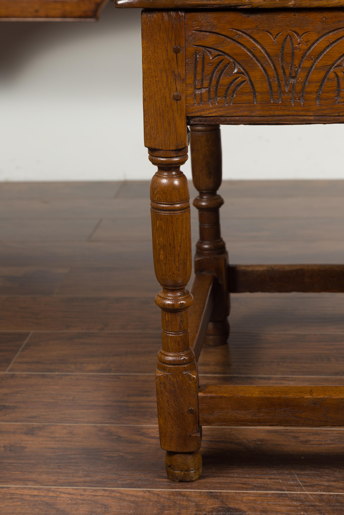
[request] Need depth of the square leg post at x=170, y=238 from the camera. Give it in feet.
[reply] approximately 4.0 ft
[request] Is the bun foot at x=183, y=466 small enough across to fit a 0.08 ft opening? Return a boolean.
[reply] false
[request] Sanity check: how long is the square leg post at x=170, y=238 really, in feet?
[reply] approximately 2.0 ft
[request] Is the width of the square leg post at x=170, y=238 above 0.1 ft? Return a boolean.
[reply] true
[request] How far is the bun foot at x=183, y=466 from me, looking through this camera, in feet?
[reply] approximately 4.2 ft
